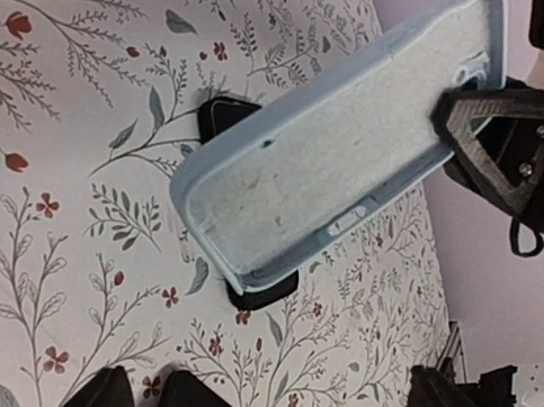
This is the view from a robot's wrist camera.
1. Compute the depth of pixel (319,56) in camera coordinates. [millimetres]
Roughly 487 mm.
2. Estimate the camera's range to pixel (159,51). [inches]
11.0 in or so.
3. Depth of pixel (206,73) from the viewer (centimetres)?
31.8 cm or so.
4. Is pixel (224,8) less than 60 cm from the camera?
yes
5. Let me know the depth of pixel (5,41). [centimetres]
The camera is 18.7 cm from pixel (5,41).
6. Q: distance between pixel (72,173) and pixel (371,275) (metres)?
It's about 0.371 m.
